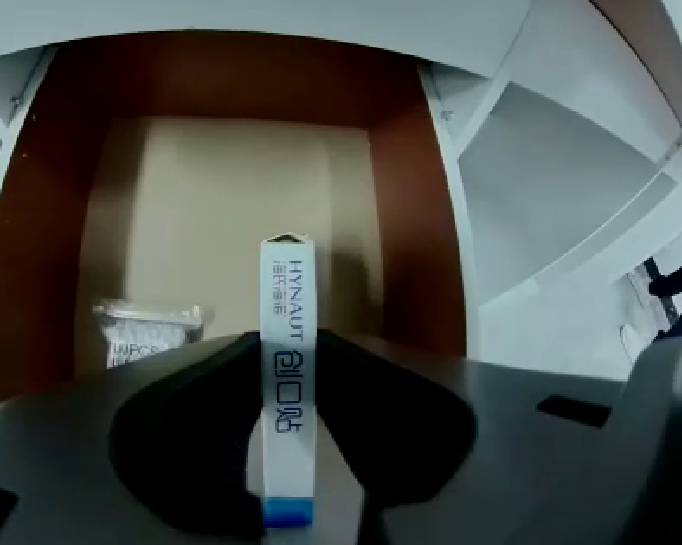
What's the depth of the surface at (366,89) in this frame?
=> 8.0 in
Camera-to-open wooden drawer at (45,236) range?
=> 4.8 in
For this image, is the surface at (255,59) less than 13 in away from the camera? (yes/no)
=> yes
